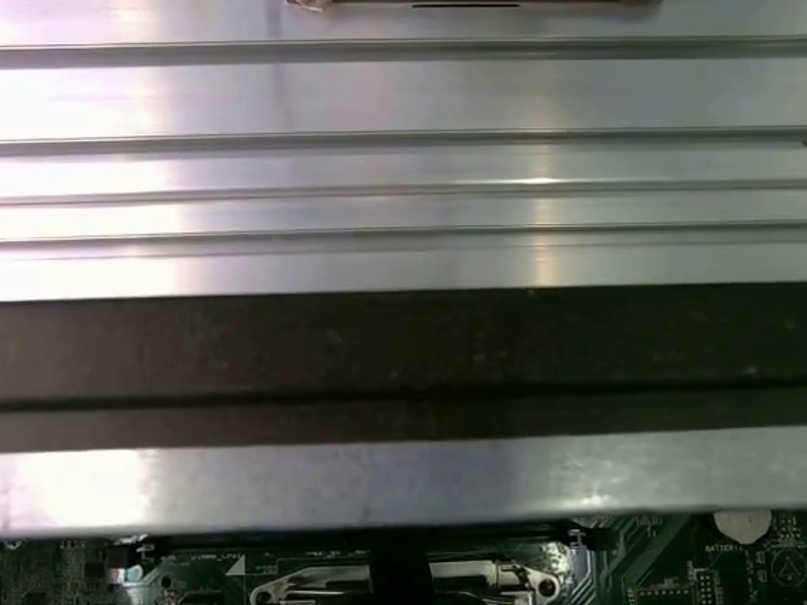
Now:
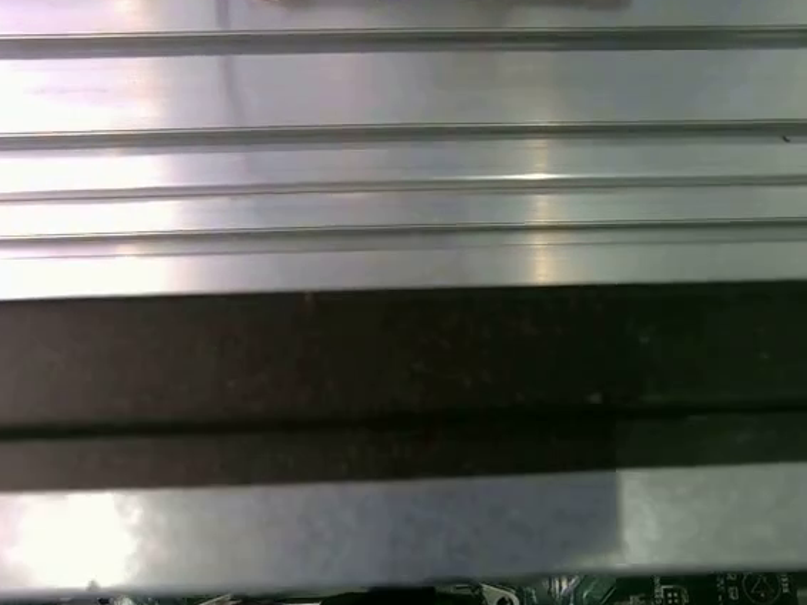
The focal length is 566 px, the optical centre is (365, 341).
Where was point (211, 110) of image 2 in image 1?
[259, 116]
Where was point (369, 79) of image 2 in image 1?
[410, 86]
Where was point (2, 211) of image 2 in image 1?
[58, 213]
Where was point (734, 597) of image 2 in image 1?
[763, 579]
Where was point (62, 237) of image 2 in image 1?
[115, 238]
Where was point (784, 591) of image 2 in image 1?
out of view
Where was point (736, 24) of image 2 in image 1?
[760, 34]
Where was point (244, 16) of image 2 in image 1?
[289, 26]
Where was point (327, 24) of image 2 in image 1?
[369, 34]
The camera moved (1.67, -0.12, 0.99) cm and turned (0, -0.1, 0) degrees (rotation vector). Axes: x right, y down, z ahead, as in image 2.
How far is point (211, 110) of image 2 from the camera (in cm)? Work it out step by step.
In image 1: (259, 116)
Lens distortion: small
With the camera's turn undone = (259, 116) rotated by (0, 0.1, 0) degrees = (260, 116)
Parallax in x = 260 - 211 = 49 px
Pixels from centre = 260 - 365 = -105 px
Depth = (focal length * move right - pixels from centre * move ahead) / parallax = (566 * 1.67 - (-105) * 0.99) / 49 = (945.22 - (-103.95)) / 49 = 1049.17 / 49 = 21.4 cm
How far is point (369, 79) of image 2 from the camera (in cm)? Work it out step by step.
In image 1: (410, 86)
Lens distortion: small
With the camera's turn undone = (410, 86) rotated by (0, 0.1, 0) degrees = (411, 86)
Parallax in x = 411 - 369 = 42 px
Pixels from centre = 411 - 365 = 46 px
Depth = (focal length * move right - pixels from centre * move ahead) / parallax = (566 * 1.67 - 46 * 0.99) / 42 = (945.22 - 45.54) / 42 = 899.68 / 42 = 21.4 cm
